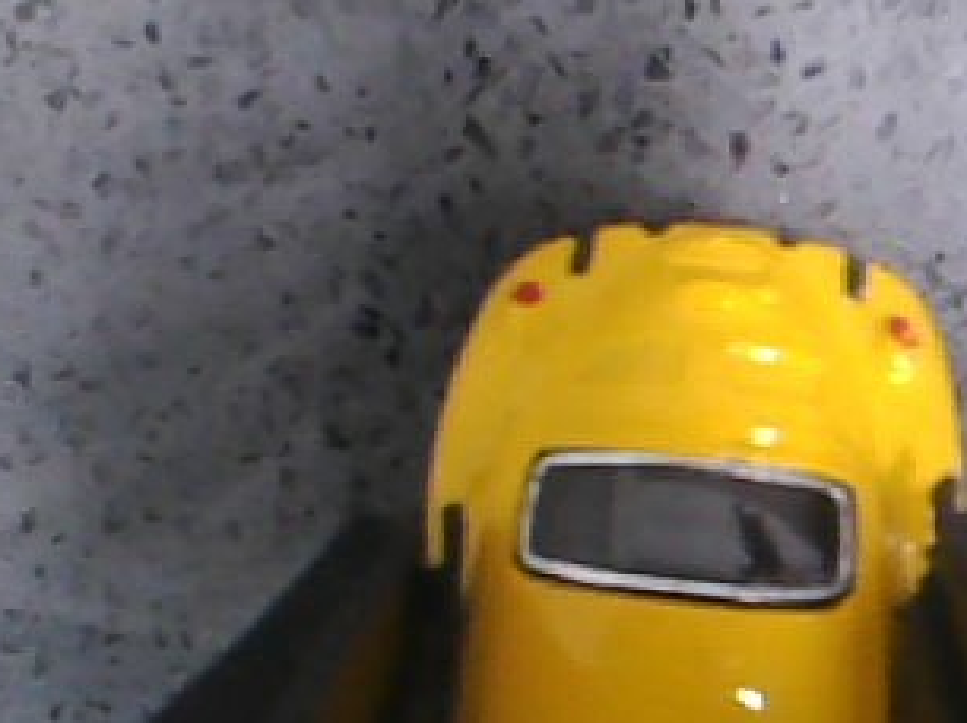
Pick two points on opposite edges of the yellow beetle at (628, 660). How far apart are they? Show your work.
Real size ~ 3.2 cm
Edges: (465, 652), (890, 673)
Size in pixels = sqrt((890 - 465)**2 + (673 - 652)**2) = 426 px
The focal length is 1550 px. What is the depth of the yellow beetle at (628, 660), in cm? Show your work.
Depth = focal length * real size / size in pixels = 1550 * 3.2 / 426 = 11.6 cm
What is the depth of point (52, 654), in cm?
16.5
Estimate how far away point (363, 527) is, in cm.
11.3
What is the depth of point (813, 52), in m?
0.15
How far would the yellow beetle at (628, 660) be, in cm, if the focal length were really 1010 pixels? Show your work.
Depth = focal length * real size / size in pixels = 1010 * 3.2 / 426 = 7.6 cm
